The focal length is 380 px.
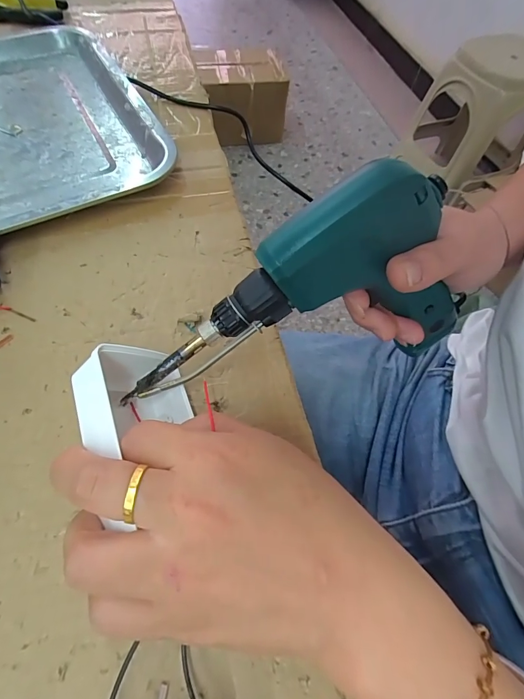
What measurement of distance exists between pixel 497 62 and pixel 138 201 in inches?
58.14

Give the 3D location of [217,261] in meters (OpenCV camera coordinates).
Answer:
(-0.034, -0.067, 0.272)

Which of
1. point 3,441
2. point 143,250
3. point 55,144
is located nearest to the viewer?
point 3,441

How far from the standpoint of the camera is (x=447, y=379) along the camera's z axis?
0.353 metres

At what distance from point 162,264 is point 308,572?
0.205 metres

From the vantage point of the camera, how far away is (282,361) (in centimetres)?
24.1

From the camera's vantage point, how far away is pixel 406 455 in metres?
0.355

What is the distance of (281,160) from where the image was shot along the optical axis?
160.5cm

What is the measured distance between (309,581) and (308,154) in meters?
1.804

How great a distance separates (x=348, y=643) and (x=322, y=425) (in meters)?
0.262

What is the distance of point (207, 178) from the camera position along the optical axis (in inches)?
12.27

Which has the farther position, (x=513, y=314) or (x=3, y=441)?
(x=513, y=314)

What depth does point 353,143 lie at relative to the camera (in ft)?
5.586

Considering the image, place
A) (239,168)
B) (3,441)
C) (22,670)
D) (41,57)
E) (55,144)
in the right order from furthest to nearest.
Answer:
(239,168), (41,57), (55,144), (3,441), (22,670)

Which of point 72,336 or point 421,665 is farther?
point 72,336

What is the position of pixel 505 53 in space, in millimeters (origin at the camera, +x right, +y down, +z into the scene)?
(781, -962, 1161)

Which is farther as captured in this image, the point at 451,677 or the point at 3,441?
the point at 3,441

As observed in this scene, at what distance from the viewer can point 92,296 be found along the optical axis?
0.249 m

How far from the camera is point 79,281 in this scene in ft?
0.831

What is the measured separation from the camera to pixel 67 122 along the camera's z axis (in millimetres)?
325

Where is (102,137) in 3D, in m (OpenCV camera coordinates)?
(-0.151, -0.201, 0.324)

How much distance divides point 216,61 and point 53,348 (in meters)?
1.670

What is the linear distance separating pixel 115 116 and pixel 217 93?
1.292 meters
